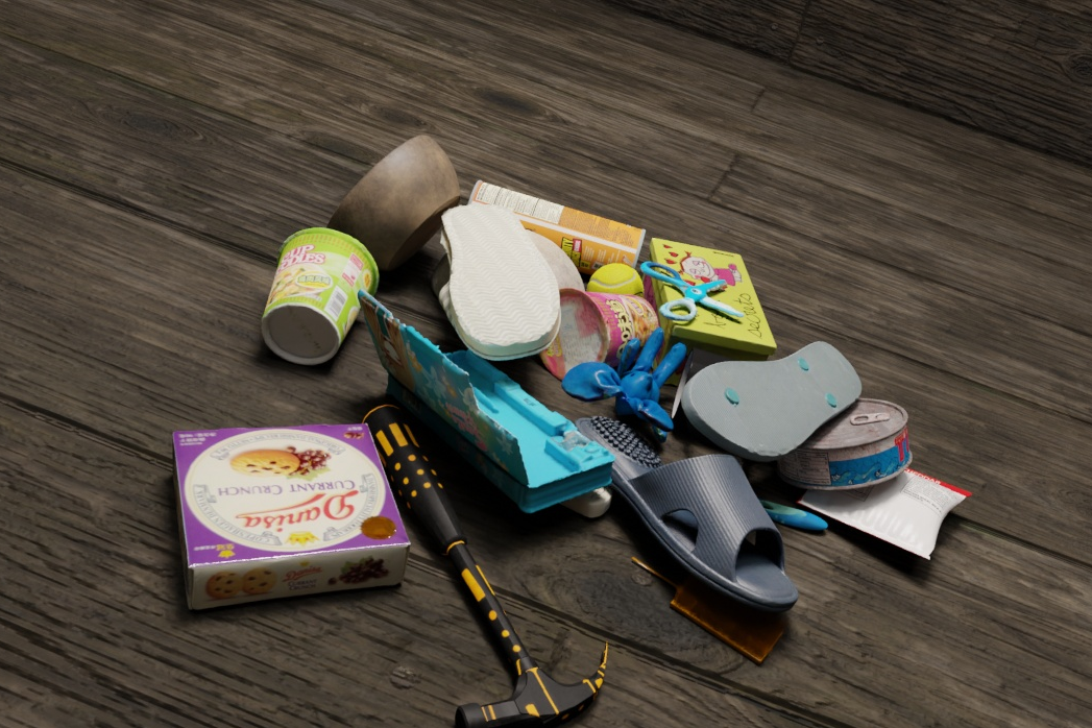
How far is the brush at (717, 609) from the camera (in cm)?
75.1
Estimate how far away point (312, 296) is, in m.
0.85
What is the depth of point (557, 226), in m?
1.16
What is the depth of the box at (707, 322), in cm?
110.7
